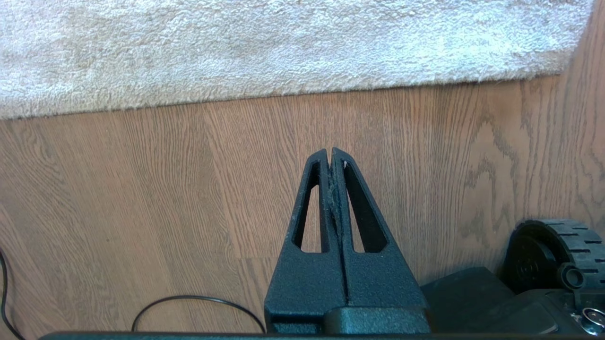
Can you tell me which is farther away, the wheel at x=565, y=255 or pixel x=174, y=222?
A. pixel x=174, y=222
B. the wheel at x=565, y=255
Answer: A. pixel x=174, y=222
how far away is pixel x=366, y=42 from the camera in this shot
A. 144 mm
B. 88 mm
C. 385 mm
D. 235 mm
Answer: C. 385 mm
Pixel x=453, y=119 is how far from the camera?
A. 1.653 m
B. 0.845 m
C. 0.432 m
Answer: C. 0.432 m
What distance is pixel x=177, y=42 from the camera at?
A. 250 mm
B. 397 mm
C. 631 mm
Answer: B. 397 mm
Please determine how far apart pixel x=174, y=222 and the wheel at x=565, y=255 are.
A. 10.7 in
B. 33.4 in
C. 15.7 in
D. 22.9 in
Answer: D. 22.9 in
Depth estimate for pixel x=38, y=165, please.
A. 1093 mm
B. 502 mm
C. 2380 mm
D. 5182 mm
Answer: B. 502 mm
